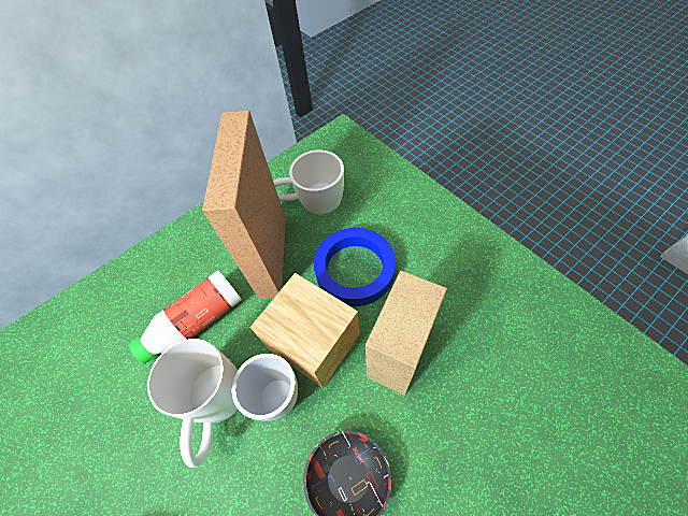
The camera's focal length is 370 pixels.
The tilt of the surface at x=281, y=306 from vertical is 90°.
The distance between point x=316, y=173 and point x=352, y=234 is 127 millimetres.
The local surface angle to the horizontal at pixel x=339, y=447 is 39°.
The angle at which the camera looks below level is 60°.
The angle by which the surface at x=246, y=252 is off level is 90°.
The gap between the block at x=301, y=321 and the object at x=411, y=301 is 29 millimetres.
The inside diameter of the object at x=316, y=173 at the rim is 68 millimetres.
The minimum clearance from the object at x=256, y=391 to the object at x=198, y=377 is 4 millimetres.
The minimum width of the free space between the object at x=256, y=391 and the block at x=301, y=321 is 5 millimetres.
